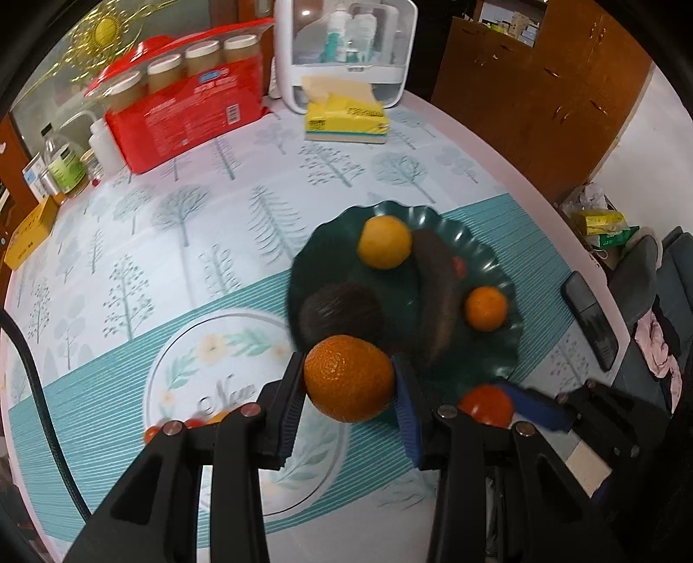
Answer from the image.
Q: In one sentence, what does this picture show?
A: A gripper holds a round orange fruit above a table with a patterned cloth, a scalloped dish of produce and some household items.
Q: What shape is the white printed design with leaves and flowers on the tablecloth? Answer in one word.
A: Round
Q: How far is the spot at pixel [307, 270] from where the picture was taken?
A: 24.9 centimeters
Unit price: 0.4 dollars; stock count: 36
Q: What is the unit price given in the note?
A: The unit price is 0.4 dollars.
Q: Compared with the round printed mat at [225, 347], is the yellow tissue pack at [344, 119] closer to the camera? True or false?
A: false
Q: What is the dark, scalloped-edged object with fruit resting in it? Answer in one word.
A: Plate
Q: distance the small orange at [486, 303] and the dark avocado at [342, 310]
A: 14.1 centimeters
